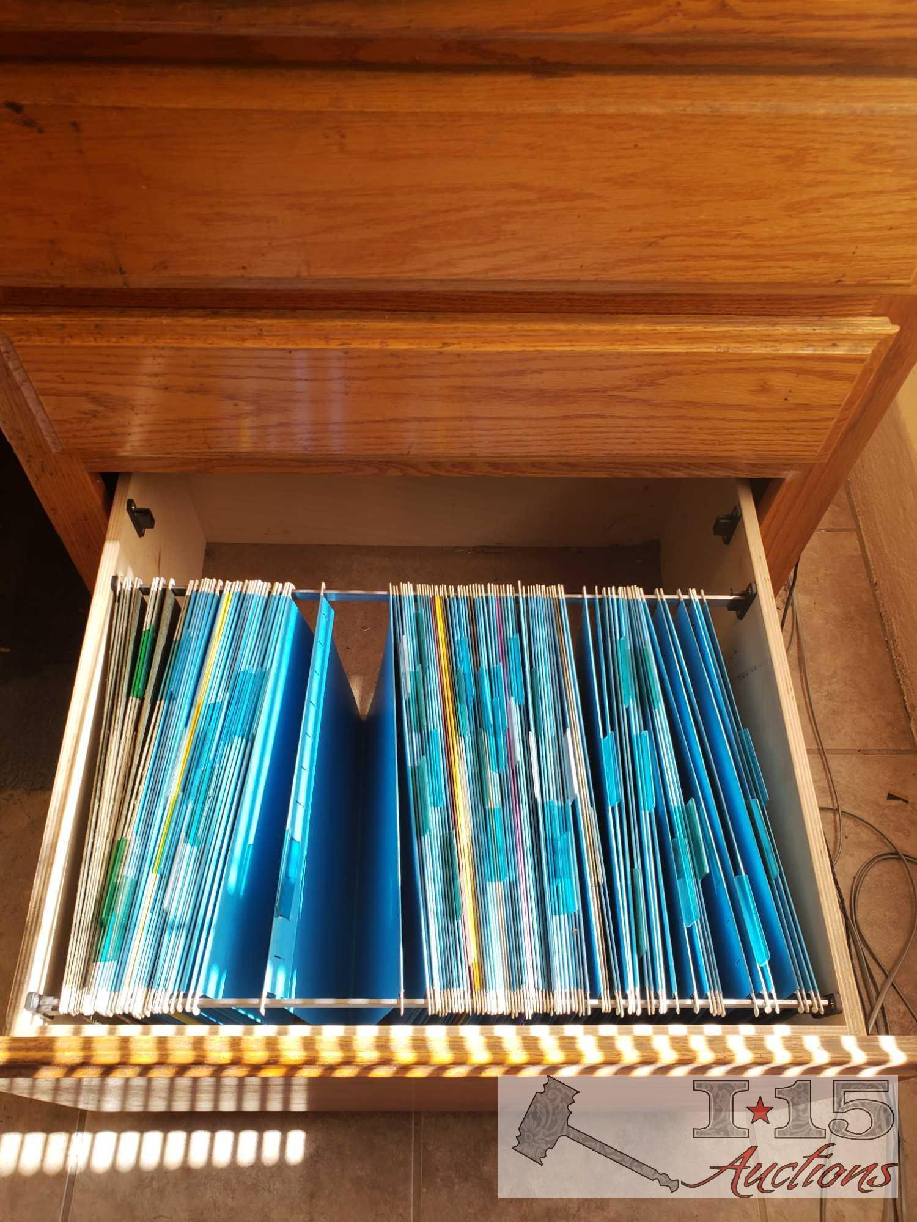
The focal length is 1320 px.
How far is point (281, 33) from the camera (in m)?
0.62
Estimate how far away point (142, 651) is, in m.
0.82
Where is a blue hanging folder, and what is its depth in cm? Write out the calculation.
Location: (342, 848)
Edges: (327, 602), (335, 1020)
Size in pixels = sqrt((335 - 327)**2 + (1020 - 602)**2) = 418 px
Actual size ~ 26.0 cm
Depth = focal length * actual size / size in pixels = 1320 * 26.0 / 418 = 82.1 cm
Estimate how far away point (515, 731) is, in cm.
80.0
